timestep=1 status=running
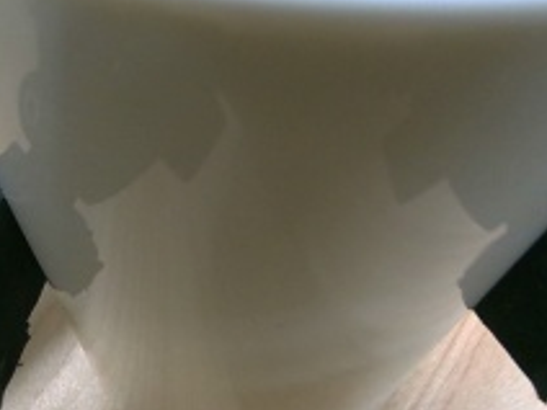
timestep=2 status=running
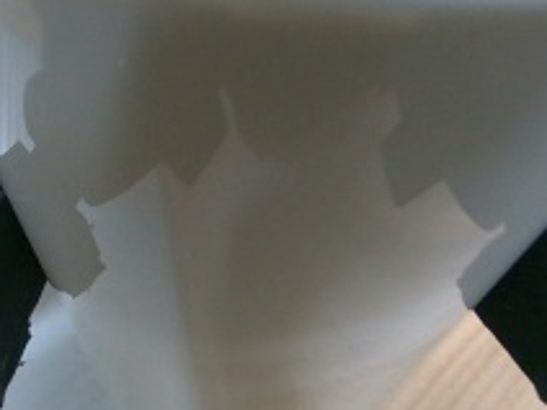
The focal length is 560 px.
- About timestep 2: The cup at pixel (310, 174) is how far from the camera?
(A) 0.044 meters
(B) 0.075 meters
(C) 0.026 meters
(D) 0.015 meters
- A
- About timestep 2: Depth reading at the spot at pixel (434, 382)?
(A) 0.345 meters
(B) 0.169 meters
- B
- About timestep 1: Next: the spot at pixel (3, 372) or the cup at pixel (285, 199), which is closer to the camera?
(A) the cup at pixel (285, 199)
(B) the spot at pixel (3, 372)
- A
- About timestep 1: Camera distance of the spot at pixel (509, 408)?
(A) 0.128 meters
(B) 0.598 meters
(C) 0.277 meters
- A
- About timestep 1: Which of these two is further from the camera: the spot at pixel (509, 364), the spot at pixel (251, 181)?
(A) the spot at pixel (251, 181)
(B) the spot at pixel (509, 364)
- B
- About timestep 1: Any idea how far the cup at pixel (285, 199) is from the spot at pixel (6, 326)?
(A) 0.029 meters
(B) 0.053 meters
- B
